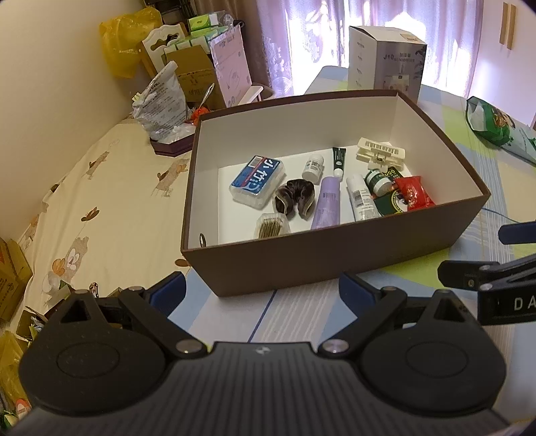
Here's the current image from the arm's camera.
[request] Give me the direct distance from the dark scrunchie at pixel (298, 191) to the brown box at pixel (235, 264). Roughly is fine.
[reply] 16 cm
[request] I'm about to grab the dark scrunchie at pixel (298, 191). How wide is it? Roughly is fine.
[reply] 5 cm
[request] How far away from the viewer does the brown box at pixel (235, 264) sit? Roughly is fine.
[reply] 23 cm
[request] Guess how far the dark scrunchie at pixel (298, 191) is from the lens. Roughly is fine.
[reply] 35 cm
